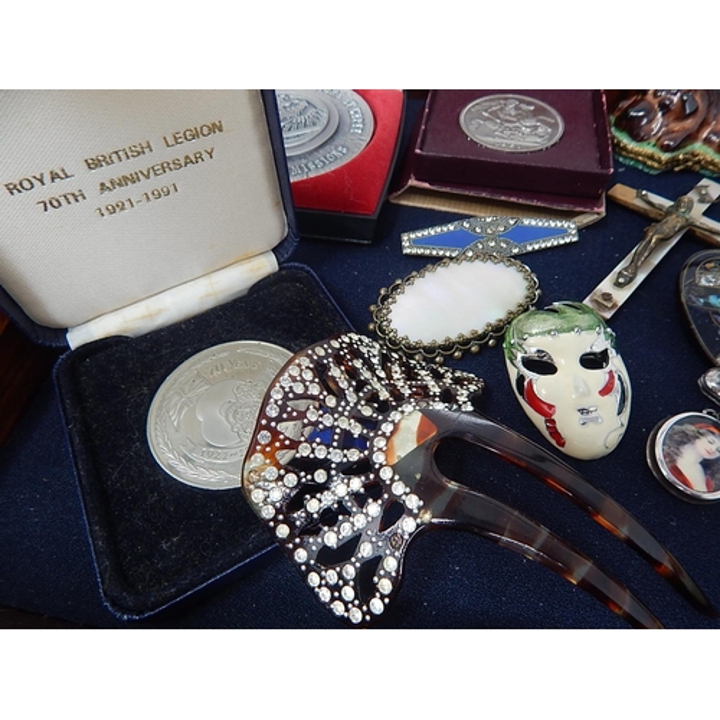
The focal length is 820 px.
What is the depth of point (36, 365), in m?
0.23
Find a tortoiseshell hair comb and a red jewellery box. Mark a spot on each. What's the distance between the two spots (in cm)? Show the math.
Tortoiseshell hair comb: at (398, 488), depth ≈ 18.8 cm
Red jewellery box: at (513, 162), depth ≈ 24.9 cm
Difference in the image plane ≈ 9.7 cm
Depth difference = 24.9 - 18.8 = 6.1 cm
Straight-line distance = √(difference in the image plane² + depth difference²) = √(9.7² + 6.1²) = 11.5 cm
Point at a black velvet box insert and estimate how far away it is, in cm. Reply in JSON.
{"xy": [126, 471], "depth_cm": 21.1}
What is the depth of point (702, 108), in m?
0.27
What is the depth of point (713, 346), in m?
0.23
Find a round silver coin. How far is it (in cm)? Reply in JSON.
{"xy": [212, 412], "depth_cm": 22.0}
